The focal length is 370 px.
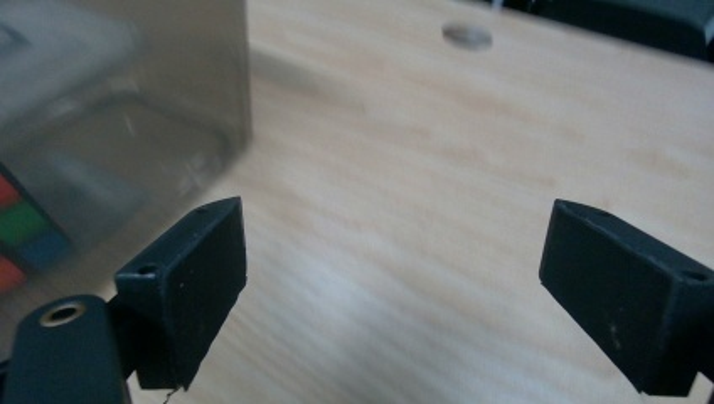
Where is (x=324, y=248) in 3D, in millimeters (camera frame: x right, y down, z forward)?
(-16, 23, 185)

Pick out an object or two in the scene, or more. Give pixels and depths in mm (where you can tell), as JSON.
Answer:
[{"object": "box wall", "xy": [127, 108], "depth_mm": 246}, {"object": "cube", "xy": [26, 231]}]

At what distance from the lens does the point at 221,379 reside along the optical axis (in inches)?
5.62

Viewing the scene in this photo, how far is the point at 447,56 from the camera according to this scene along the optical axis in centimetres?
32.5

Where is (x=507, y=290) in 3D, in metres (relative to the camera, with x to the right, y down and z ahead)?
(0.074, 0.042, 0.177)

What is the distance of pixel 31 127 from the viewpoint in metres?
0.229

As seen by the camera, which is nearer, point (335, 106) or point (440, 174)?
point (440, 174)

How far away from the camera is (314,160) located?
226 mm

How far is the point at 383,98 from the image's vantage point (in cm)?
27.5

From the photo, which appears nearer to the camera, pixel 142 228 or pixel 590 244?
pixel 590 244

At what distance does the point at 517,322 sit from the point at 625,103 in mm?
237

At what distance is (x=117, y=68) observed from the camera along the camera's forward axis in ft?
0.905

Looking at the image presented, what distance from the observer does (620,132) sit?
0.268 meters

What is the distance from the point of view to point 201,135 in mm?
233

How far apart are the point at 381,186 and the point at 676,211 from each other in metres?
0.179

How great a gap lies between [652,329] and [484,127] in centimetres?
21.6

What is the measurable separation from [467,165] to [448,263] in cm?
7.6

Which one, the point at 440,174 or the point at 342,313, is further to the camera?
the point at 440,174
